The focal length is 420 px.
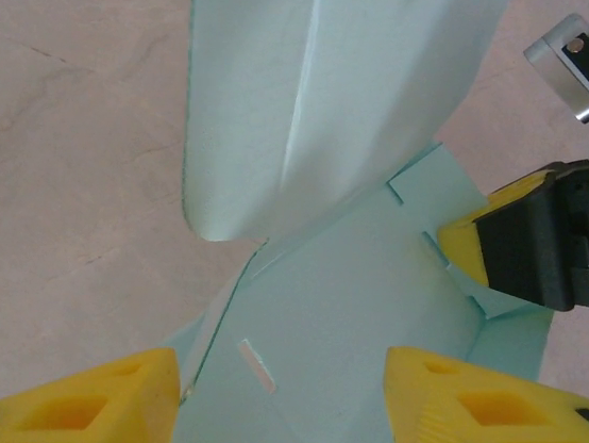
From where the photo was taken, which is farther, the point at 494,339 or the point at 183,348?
the point at 494,339

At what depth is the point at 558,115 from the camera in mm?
381

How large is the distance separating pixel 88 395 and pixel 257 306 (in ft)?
0.475

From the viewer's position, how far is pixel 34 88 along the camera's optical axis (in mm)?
212

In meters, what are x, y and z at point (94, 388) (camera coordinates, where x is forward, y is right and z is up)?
(0.071, -0.035, -0.029)

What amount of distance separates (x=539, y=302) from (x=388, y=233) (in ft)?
0.268

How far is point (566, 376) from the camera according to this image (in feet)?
1.107

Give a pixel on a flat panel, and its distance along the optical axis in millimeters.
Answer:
[348,306], 230 millimeters

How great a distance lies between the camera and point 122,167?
225 mm

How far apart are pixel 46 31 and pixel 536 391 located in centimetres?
26.5

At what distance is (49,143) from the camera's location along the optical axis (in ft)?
0.695

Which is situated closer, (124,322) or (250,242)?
(124,322)

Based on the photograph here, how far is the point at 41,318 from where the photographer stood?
20.1 centimetres

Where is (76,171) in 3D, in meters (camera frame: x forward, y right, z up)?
(0.215, -0.116, 0.026)

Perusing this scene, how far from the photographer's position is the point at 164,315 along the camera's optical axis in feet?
0.734

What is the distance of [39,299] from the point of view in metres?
0.201

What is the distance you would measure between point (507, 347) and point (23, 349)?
24.6 cm

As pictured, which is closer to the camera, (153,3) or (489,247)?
(489,247)
